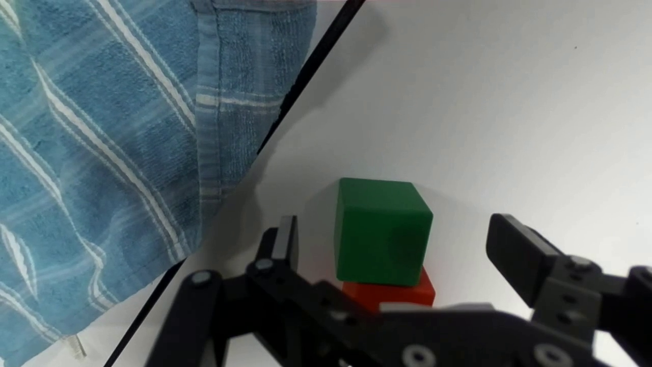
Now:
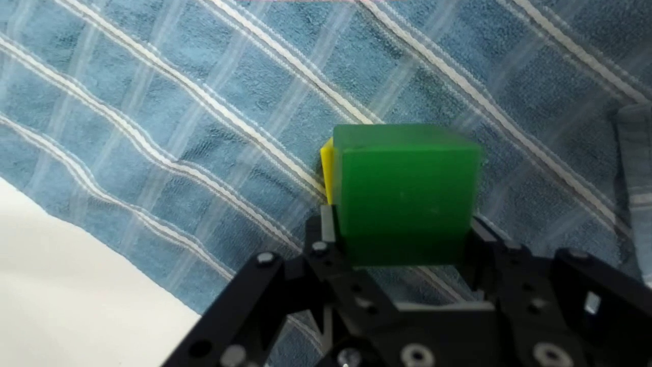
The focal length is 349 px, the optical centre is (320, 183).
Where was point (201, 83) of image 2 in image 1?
out of view
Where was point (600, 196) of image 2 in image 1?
[181, 91]
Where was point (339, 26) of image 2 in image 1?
out of view
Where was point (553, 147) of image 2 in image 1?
[136, 18]
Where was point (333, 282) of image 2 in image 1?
on the gripper
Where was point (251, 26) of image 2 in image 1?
out of view
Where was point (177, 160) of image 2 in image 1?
out of view
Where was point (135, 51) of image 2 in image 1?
out of view
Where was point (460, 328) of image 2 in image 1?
on the gripper
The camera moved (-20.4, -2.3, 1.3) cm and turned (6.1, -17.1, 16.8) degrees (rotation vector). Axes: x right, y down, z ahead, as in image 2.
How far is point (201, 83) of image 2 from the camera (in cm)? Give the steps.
In image 1: out of view, so can't triangulate
Depth by eye ≈ 24.3 cm
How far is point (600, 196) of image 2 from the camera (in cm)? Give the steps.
In image 1: (181, 91)
Lens distortion: small
Corrected for the turn = (181, 91) rotated by (-6.1, 17.1, -16.8) degrees = (279, 160)
Disparity in x = 279 - 600 = -321 px
Pixels from centre = 279 - 320 = -41 px
Depth = (focal length * move right - pixels from centre * move ahead) / disparity = (349 * (-20.4) - (-41) * 1.3) / (-321) = (-7119.6 - (-53.3)) / (-321) = -7066.3 / (-321) = 22.0 cm
